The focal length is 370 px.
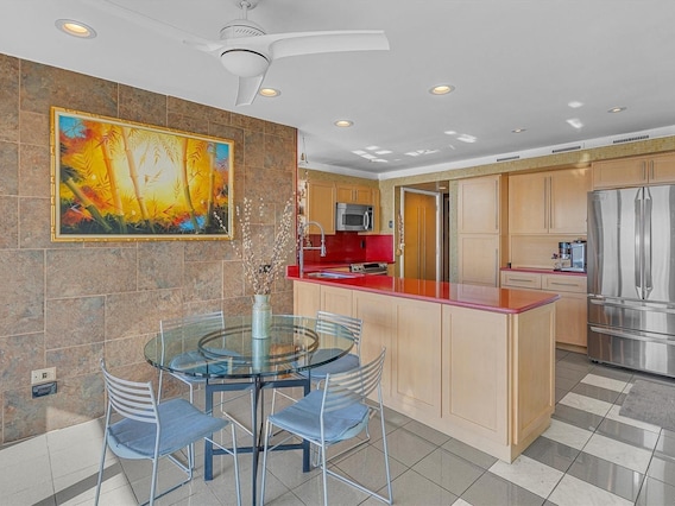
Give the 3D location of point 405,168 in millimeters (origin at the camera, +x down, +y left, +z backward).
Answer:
(-1348, -1085, -5904)

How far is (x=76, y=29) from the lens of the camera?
2068mm

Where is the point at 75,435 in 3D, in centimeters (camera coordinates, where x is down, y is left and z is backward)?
(125, 179, -255)

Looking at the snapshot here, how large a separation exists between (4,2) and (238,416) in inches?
110

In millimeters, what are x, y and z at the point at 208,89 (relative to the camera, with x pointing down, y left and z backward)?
(-1274, 1006, -2911)

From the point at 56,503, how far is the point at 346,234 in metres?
4.81

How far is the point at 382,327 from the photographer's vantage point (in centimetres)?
296

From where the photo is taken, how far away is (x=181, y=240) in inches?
123

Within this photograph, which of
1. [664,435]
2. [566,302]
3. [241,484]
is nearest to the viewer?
[241,484]

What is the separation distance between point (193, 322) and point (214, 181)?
126 cm

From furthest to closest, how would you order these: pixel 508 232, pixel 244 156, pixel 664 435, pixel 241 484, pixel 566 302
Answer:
pixel 508 232
pixel 566 302
pixel 244 156
pixel 664 435
pixel 241 484

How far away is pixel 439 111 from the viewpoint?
3.33m

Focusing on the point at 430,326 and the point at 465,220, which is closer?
the point at 430,326

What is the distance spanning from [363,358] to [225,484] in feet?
4.75

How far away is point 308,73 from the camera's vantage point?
260 cm

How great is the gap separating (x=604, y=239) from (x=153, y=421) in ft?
14.4

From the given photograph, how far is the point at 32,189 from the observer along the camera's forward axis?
249cm

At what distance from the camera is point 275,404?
117 inches

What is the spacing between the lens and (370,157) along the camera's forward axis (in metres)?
5.18

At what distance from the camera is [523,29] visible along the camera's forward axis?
79.6 inches

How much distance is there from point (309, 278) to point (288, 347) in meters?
1.65

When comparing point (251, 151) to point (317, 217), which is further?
point (317, 217)

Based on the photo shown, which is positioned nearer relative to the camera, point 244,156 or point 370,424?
point 370,424
